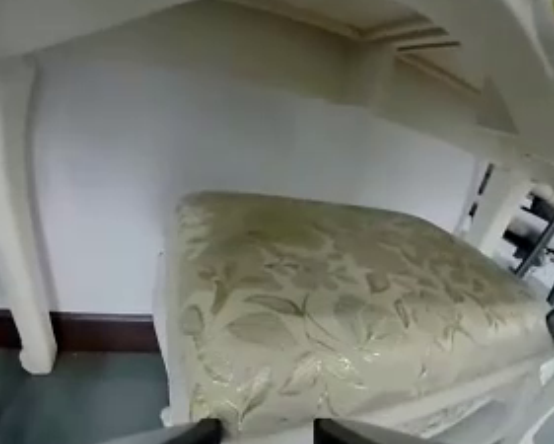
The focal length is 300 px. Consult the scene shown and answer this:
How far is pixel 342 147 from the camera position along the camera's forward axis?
1.724 feet

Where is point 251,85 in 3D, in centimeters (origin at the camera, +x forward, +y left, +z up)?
(44.2, 3.7, 20.6)

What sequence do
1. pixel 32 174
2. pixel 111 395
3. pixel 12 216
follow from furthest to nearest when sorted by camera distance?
pixel 111 395 → pixel 32 174 → pixel 12 216

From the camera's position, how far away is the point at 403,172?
58.3 cm

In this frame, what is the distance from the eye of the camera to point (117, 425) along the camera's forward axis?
1.289ft

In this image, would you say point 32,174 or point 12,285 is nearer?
point 12,285

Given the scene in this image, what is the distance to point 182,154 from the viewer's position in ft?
1.49

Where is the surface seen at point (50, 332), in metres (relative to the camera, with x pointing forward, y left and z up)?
(0.415, 0.399, -0.177)

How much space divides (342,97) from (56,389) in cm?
72.7

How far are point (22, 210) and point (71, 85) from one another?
0.614ft

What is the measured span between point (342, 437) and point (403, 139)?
0.57 m

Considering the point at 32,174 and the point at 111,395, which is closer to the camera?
the point at 32,174

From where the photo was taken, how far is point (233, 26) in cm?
39.8

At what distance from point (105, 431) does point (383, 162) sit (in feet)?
2.29

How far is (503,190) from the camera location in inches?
22.18

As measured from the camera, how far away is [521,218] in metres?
0.72

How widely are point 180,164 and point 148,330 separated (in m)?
0.34

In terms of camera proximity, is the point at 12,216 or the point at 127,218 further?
the point at 127,218

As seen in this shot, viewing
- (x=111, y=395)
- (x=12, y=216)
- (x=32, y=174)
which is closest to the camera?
(x=12, y=216)

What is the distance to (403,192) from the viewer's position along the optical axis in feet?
1.98

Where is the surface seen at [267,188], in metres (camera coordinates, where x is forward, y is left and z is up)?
(0.517, 0.017, 0.058)

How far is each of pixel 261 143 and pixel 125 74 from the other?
0.23 m

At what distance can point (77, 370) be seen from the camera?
0.47m
